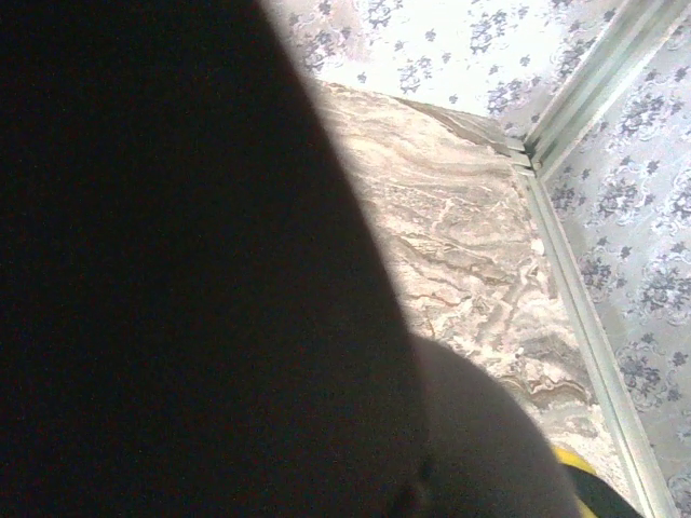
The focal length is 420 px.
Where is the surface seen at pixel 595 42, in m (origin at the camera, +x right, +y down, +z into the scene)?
(0.274, -0.239, 0.460)

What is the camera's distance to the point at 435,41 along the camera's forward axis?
457 millimetres

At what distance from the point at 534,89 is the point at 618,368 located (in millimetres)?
330

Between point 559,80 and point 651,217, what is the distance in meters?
0.203

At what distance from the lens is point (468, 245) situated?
0.394 m

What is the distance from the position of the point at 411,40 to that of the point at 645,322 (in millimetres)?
368

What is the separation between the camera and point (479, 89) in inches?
19.84

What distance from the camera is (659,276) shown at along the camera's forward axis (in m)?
0.381

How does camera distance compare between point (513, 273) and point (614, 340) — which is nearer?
point (513, 273)

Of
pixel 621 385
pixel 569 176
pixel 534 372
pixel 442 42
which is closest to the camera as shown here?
pixel 534 372

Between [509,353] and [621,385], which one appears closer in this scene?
[509,353]

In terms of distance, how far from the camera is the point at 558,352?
34.9 centimetres

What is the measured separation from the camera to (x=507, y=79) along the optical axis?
1.623 ft

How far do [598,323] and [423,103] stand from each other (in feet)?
1.042

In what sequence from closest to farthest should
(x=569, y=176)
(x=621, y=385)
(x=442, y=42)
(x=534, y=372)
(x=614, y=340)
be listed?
1. (x=534, y=372)
2. (x=621, y=385)
3. (x=614, y=340)
4. (x=442, y=42)
5. (x=569, y=176)

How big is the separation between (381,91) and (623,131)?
26.8 cm

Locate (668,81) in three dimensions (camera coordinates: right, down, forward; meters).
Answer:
(0.309, -0.171, 0.401)

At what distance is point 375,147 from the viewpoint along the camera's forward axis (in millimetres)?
443

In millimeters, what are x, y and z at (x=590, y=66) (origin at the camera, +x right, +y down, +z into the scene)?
(275, -219, 472)

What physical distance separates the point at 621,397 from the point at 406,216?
25.0cm

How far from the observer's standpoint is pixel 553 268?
422mm

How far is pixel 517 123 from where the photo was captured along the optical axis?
1.787 ft

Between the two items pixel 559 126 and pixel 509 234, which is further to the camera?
pixel 559 126
